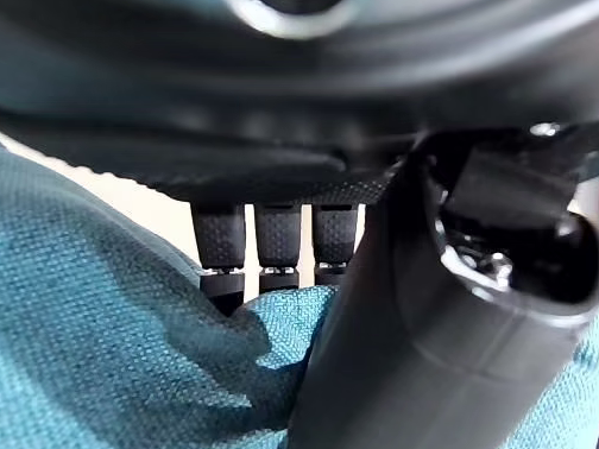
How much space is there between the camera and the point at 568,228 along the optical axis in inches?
2.79

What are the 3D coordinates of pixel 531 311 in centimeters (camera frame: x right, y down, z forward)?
(4.0, 1.5, 5.8)

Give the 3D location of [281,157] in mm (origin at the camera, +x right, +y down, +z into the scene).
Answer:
(-4, -13, 73)

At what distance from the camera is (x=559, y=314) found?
59 mm

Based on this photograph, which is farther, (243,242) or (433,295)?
(243,242)

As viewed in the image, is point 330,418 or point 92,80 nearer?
point 92,80

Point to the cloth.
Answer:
(76, 384)

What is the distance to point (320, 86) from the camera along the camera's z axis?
0.185 feet

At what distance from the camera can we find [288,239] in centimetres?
13.5

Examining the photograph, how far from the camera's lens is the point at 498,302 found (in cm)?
6.0

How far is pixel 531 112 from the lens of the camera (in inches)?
2.26

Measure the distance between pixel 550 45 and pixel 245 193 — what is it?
6.8 centimetres

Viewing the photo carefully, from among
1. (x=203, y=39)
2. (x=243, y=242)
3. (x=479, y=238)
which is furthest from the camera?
(x=243, y=242)

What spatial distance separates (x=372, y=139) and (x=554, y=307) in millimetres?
43

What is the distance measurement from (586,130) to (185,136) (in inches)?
2.93

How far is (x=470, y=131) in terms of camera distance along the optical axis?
0.069 m

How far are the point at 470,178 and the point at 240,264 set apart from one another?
90 mm

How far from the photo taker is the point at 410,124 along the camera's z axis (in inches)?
2.39
